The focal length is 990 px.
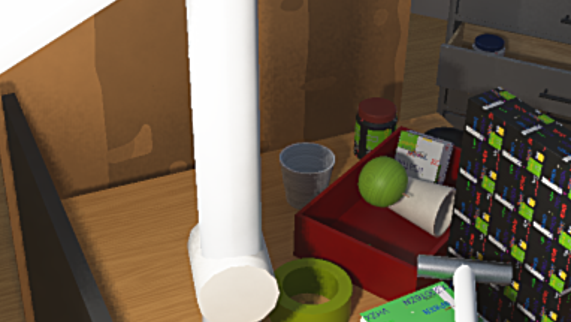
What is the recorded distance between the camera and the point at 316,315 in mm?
1298

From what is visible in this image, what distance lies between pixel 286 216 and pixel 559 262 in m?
0.474

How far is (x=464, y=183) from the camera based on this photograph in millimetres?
1310

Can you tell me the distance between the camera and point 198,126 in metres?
1.030

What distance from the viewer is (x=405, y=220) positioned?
1.538m

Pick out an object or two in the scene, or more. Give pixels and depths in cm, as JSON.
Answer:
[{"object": "cup", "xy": [305, 161], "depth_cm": 158.4}]

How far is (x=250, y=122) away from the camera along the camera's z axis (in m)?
1.025

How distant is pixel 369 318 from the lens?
3.807 ft

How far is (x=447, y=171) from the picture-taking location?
1.606 metres

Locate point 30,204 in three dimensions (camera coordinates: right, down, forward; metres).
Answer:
(-0.354, 0.060, 1.372)

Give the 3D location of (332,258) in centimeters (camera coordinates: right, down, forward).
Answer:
(6.6, 13.7, 141.9)

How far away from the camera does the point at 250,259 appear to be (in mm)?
1113
